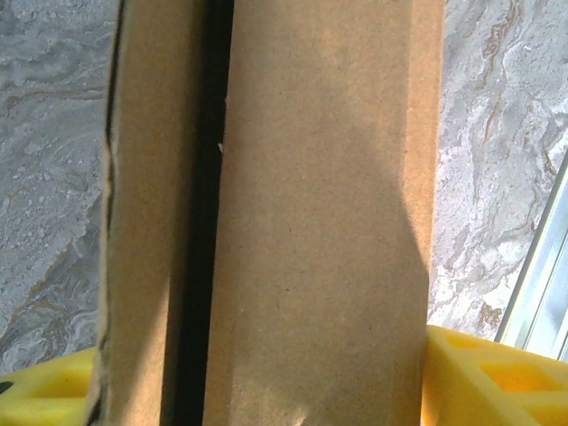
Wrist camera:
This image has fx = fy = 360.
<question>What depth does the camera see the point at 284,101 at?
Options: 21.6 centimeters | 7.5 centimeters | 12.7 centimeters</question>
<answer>7.5 centimeters</answer>
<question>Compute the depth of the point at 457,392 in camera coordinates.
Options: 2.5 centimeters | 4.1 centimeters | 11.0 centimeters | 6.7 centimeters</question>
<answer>6.7 centimeters</answer>
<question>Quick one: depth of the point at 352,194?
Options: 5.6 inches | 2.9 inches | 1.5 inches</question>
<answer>2.9 inches</answer>
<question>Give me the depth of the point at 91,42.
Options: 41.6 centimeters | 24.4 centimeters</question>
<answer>24.4 centimeters</answer>
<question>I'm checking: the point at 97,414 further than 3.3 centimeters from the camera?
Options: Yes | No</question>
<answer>Yes</answer>
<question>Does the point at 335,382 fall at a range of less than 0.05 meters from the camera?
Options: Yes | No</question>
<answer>No</answer>
